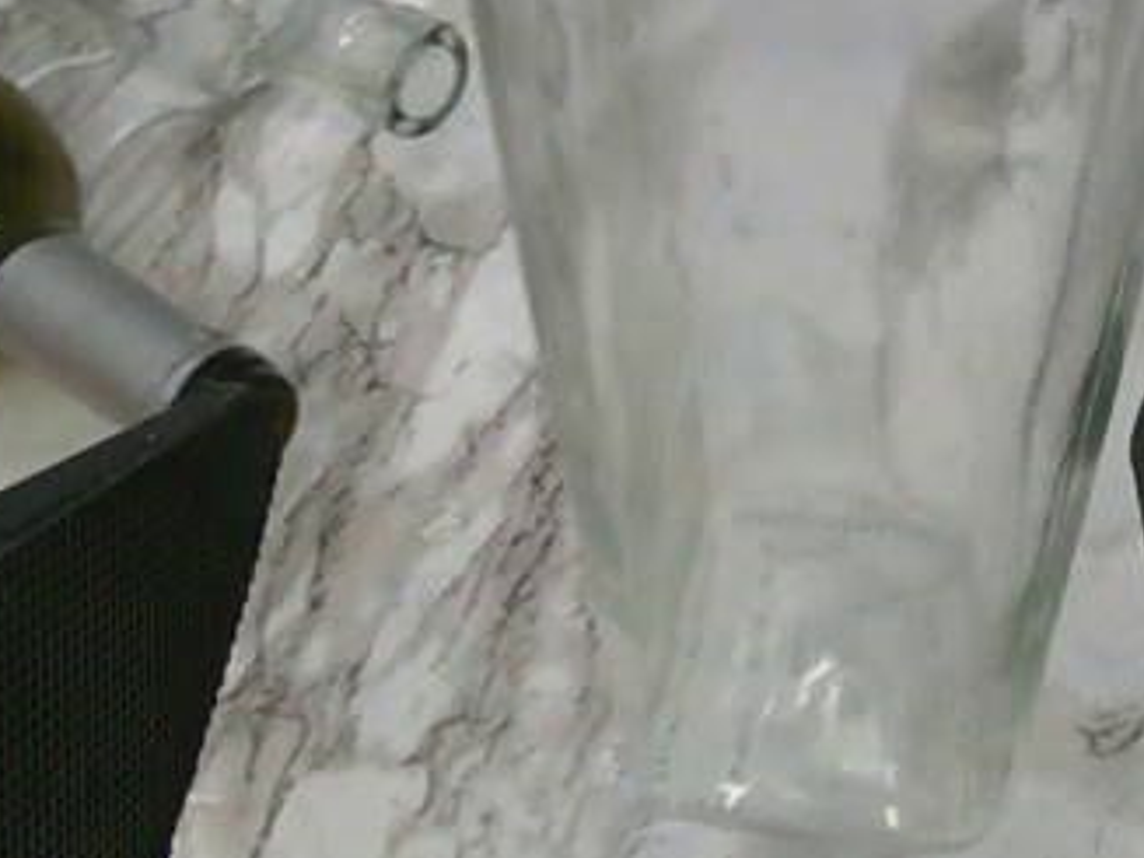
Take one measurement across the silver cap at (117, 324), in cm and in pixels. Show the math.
True span: about 2.6 cm
Edge pixels: (71, 394), (143, 286)
Span in the image = sqrt((143 - 71)^2 + (394 - 286)^2) = 130 px
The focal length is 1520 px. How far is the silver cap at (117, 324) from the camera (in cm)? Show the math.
Distance from the camera = focal length * true span / span in the image = 1520 * 2.6 / 130 = 30.4 cm
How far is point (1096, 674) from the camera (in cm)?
31.0
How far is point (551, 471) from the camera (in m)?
0.348
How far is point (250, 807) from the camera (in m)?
0.311
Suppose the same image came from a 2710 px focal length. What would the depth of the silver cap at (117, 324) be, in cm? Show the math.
Distance from the camera = focal length * true span / span in the image = 2710 * 2.6 / 130 = 54.2 cm
